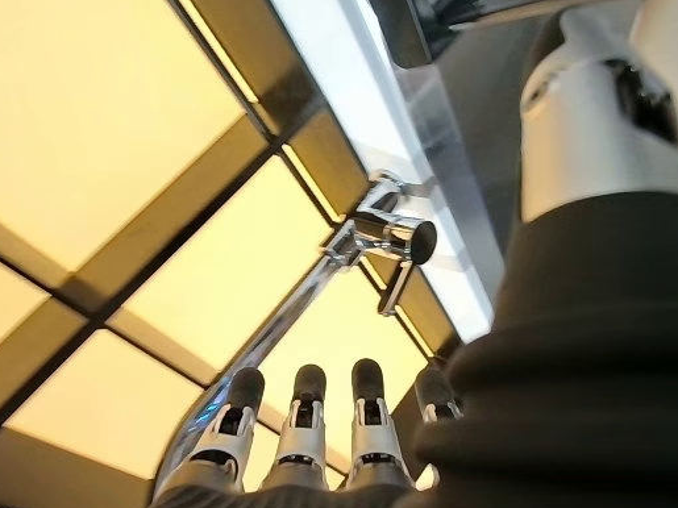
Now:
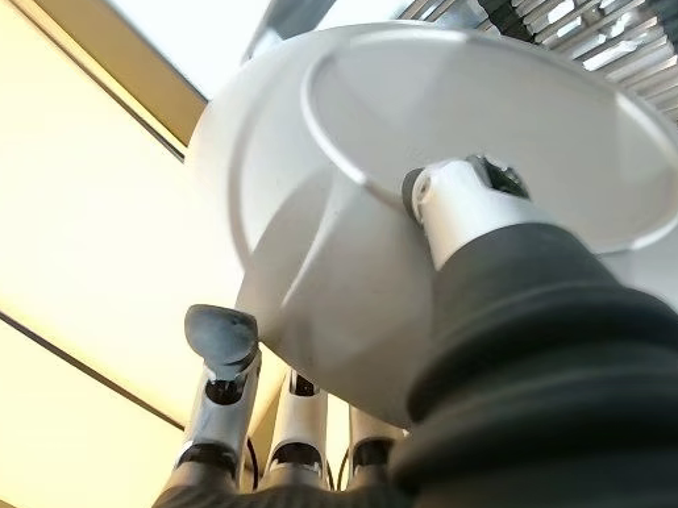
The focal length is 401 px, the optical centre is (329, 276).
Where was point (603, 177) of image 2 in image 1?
out of view
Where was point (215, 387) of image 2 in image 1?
on the gripper
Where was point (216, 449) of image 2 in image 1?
on the gripper
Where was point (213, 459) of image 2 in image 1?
on the gripper
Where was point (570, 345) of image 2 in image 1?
on the gripper
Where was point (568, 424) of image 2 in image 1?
on the gripper
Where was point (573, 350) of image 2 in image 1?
on the gripper
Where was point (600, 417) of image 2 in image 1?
on the gripper
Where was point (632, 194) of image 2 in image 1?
out of view
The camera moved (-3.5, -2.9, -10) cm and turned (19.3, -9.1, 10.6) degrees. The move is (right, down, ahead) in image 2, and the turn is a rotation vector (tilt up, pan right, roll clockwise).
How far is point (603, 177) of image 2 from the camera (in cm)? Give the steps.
Match in image 1: out of view, so can't triangulate
Estimated depth ≈ 14.0 cm
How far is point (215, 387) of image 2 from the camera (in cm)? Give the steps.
Match in image 1: it moves with the camera, so can't triangulate
Estimated depth ≈ 10.4 cm
